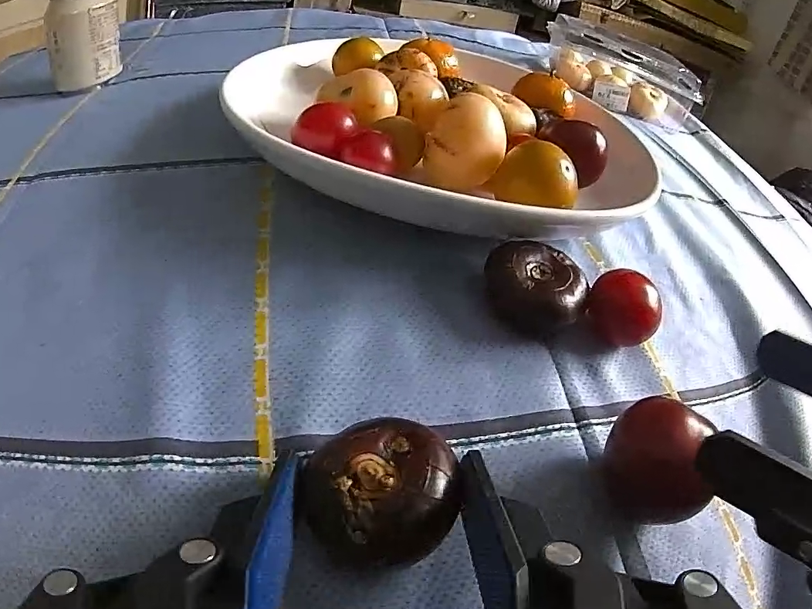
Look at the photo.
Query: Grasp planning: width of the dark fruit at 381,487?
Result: 0.038 meters
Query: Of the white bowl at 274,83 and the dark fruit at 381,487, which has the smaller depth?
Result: the dark fruit
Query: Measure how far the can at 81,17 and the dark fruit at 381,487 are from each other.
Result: 0.389 meters
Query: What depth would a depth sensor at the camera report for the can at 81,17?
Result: 0.243 meters
